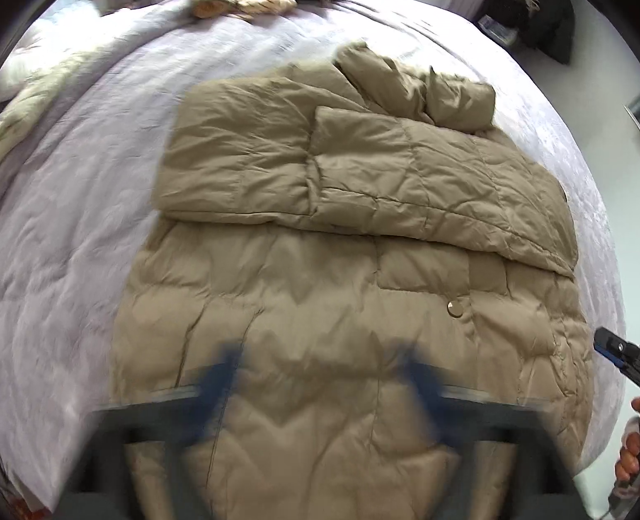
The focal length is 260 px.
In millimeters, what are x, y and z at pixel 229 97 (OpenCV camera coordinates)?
(-89, -162, 204)

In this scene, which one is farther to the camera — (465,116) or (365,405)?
(465,116)

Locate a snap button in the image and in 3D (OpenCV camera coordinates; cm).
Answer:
(455, 309), at (11.2, 3.9, 18.8)

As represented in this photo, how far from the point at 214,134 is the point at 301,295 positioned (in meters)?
0.16

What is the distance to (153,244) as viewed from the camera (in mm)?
189

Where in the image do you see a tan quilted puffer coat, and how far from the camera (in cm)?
[317, 291], 18.6 cm

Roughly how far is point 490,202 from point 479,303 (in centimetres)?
10.1

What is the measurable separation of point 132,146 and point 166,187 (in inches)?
5.80

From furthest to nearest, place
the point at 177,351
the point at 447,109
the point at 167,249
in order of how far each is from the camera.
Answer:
the point at 447,109 > the point at 167,249 > the point at 177,351

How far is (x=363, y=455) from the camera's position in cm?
13.3

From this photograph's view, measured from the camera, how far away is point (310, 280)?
19.0cm

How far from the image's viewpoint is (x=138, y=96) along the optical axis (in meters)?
0.28

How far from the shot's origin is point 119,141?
245 millimetres

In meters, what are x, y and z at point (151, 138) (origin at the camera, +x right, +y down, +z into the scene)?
(-0.215, -0.159, 0.249)

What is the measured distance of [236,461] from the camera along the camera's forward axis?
0.12 m

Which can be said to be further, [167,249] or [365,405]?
[167,249]

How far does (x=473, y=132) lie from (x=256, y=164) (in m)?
0.29

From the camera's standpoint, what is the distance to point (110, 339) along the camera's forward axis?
0.541 feet

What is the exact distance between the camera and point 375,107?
10.25 inches
